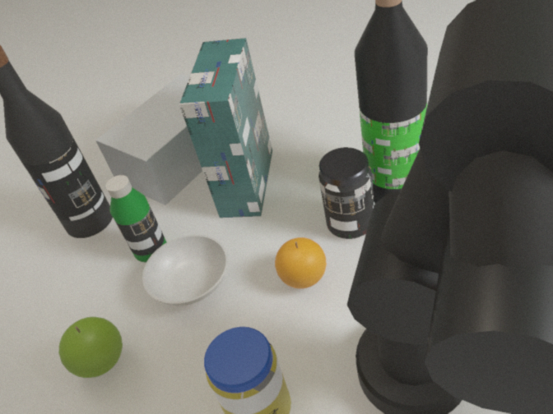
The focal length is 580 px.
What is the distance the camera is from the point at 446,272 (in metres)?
0.368

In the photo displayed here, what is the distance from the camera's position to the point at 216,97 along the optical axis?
0.725 metres

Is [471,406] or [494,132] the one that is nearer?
[494,132]

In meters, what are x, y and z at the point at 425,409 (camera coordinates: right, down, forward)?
(0.151, 0.206, 0.583)

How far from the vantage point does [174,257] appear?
0.817 meters

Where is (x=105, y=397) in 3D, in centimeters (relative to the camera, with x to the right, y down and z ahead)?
(-20.2, 22.6, 69.7)

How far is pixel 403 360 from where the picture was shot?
569 millimetres

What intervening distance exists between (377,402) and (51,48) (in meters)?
1.143

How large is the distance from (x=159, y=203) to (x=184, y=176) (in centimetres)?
5.9

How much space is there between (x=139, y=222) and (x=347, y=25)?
0.680 meters

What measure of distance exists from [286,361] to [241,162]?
27.1cm

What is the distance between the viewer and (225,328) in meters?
0.734

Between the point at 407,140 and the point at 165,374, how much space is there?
1.374 feet

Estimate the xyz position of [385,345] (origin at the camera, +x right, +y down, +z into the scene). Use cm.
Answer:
(10.8, 13.8, 57.1)

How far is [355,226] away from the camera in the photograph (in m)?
0.776

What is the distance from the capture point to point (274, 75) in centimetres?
112.9

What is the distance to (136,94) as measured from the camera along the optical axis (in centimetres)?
116.5

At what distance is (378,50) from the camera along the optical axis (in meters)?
0.663

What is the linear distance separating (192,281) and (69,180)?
226 mm
